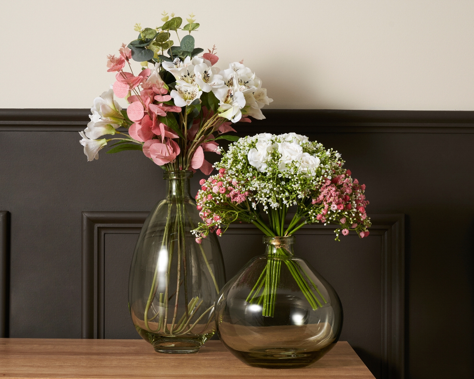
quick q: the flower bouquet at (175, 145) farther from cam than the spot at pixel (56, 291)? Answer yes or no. No
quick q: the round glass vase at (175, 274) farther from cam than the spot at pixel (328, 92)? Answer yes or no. No
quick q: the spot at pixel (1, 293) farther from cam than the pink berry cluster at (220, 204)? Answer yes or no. Yes
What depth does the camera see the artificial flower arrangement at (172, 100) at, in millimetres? Approx. 1034 millimetres
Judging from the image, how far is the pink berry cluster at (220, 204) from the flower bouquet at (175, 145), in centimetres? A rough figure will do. Approx. 14 centimetres
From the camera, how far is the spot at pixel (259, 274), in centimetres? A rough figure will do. Approx. 98 centimetres
